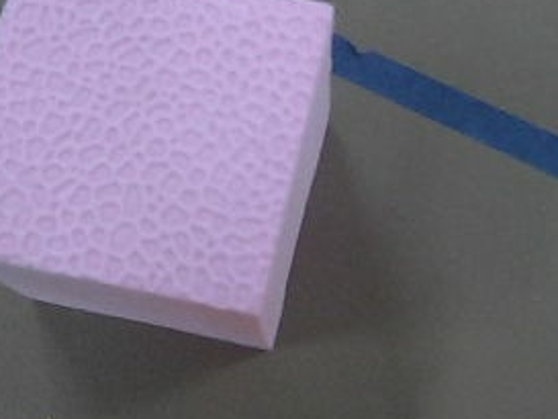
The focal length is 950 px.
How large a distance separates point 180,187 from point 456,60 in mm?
99

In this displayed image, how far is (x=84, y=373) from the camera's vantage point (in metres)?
0.22

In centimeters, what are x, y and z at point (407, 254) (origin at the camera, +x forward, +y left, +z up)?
(22.6, -3.1, -1.1)

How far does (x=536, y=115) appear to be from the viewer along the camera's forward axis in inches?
9.12

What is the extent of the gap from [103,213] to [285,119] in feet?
0.12

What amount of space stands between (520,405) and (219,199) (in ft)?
0.32

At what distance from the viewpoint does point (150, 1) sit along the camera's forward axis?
173 millimetres

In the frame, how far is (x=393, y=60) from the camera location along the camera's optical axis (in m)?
0.24

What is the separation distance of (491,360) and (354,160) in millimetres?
57

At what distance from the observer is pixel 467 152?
0.23m

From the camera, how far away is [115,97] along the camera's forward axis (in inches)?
6.67

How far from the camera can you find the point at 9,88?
17.0 centimetres

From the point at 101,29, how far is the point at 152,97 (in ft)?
0.05

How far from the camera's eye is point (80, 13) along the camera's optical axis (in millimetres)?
173

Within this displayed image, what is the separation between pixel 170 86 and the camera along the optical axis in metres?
0.17

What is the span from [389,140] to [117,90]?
0.08 metres

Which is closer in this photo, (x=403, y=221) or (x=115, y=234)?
(x=115, y=234)

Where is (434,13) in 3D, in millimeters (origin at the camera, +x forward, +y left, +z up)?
(239, -39, 49)

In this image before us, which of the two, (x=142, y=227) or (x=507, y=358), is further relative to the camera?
(x=507, y=358)

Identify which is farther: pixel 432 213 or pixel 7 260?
pixel 432 213

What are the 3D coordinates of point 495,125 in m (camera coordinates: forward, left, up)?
(0.232, -0.053, 0.021)
